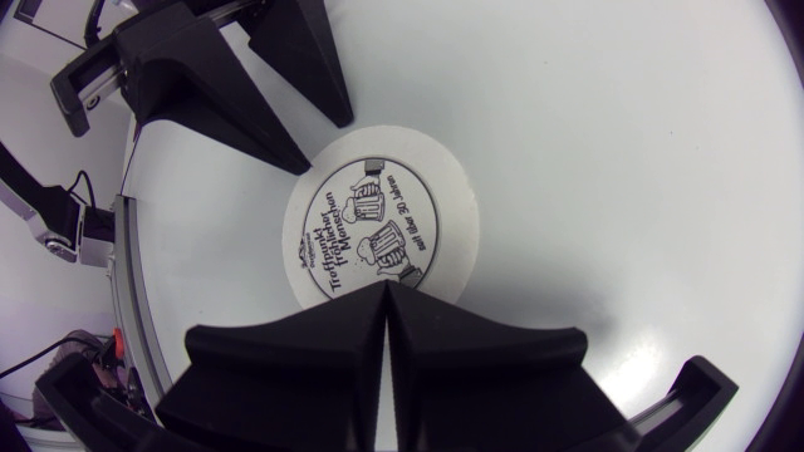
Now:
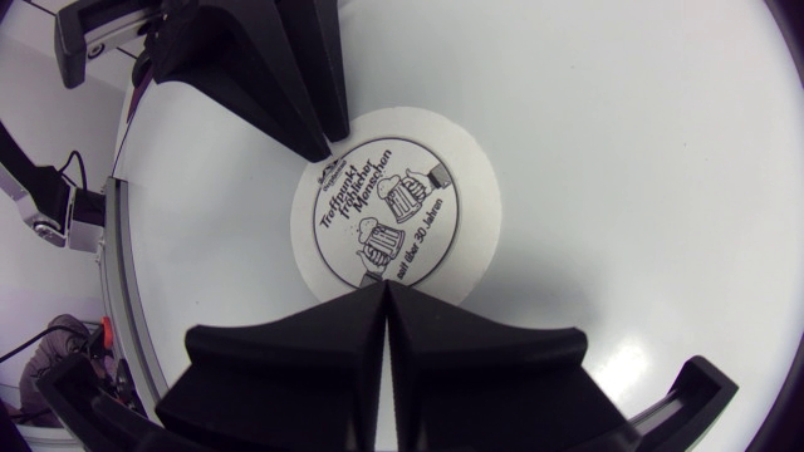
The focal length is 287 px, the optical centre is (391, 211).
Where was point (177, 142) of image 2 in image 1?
[182, 159]
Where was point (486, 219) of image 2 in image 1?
[467, 228]
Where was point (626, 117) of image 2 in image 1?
[612, 115]
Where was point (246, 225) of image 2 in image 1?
[245, 239]
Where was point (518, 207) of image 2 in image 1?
[498, 215]
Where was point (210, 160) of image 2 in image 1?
[212, 176]
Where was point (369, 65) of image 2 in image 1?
[355, 80]
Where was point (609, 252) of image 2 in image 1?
[597, 258]
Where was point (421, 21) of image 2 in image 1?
[404, 33]
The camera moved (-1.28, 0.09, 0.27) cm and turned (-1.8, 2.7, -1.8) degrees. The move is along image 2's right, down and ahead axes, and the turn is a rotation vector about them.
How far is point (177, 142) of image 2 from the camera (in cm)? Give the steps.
Match in image 1: (182, 159)
Lens distortion: too large to triangulate
Estimated depth: about 22.7 cm
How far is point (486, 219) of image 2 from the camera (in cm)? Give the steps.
Match in image 1: (467, 228)
Lens distortion: small
Corrected for the turn = (467, 228) rotated by (1.8, -2.7, 1.8) degrees = (452, 221)
Shift in x = 452 - 486 = -34 px
Pixels from centre = 452 - 391 = 61 px
Depth = (focal length * move right - pixels from centre * move ahead) / shift = (287 * (-1.28) - 61 * 0.27) / (-34) = (-367.36 - 16.47) / (-34) = -383.83 / (-34) = 11.3 cm
